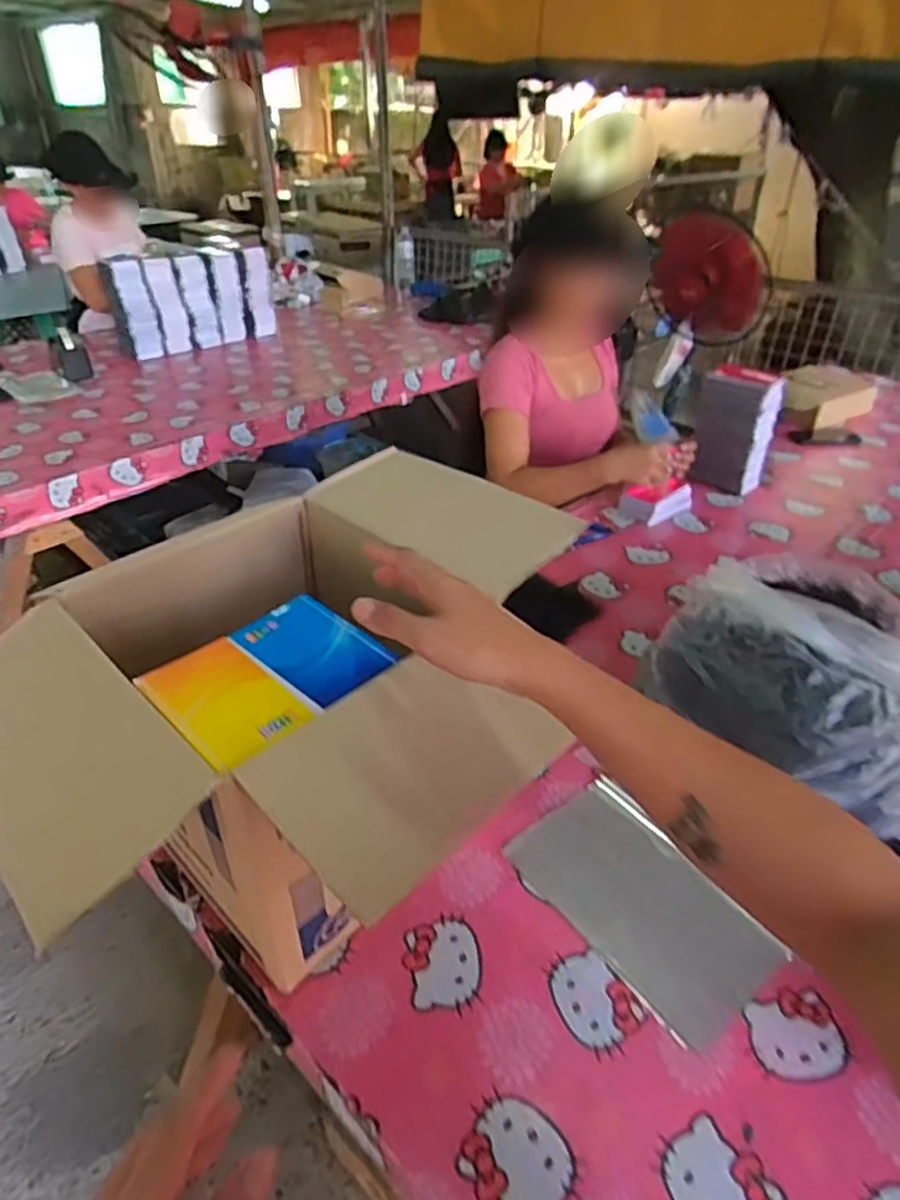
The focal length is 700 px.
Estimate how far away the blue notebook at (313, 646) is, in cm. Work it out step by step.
Opposite edges: (230, 639), (395, 661)
Real size ≈ 13.8 cm
Size in the image = √((395 - 230)² + (661 - 639)²) = 166 px
Distance from the camera = focal length × real size / size in the image = 700 × 13.8 / 166 = 58.2 cm
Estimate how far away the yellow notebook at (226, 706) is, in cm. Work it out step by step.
Opposite edges: (134, 682), (320, 710)
Real size ≈ 14.1 cm
Size in the image = √((320 - 134)² + (710 - 682)²) = 188 px
Distance from the camera = focal length × real size / size in the image = 700 × 14.1 / 188 = 52.5 cm
